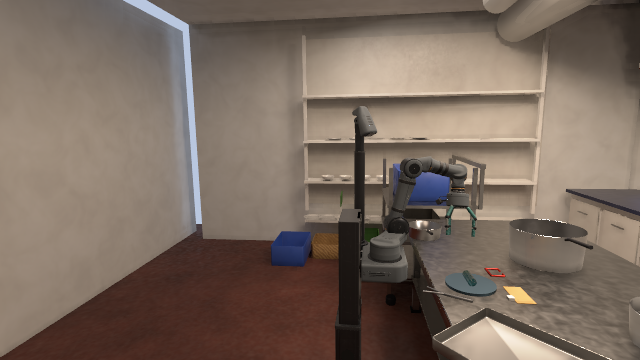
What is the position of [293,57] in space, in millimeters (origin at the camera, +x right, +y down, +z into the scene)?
(-371, -1716, 4904)

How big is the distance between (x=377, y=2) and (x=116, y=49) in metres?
3.071

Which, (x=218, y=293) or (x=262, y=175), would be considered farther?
(x=262, y=175)

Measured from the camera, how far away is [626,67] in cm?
445.0

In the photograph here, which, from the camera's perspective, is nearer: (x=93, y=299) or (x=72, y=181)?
(x=72, y=181)

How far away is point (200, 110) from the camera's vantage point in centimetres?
517.5

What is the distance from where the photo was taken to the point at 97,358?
2.671 metres

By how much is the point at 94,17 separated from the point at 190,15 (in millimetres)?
1245

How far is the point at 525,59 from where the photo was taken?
4533mm

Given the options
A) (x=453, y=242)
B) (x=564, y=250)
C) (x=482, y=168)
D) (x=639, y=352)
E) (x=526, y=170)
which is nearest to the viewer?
(x=639, y=352)

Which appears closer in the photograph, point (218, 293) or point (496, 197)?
point (218, 293)

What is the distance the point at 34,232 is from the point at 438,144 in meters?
4.557

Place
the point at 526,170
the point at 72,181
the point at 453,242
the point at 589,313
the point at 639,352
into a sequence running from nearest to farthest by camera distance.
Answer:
the point at 639,352
the point at 589,313
the point at 453,242
the point at 72,181
the point at 526,170

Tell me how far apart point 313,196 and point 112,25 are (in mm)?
3209

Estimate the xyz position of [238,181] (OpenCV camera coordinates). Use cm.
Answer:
(-122.9, 2.3, 527.9)

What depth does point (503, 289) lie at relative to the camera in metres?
1.862

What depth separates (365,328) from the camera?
3.017 metres

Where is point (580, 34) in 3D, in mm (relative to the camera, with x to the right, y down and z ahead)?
(3314, -1851, 4452)

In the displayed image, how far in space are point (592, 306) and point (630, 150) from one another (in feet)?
13.588

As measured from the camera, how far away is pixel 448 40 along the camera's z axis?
15.103 feet

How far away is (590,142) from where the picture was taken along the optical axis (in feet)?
15.206

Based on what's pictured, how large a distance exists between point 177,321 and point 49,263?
49.01 inches

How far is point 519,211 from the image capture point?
487.6cm
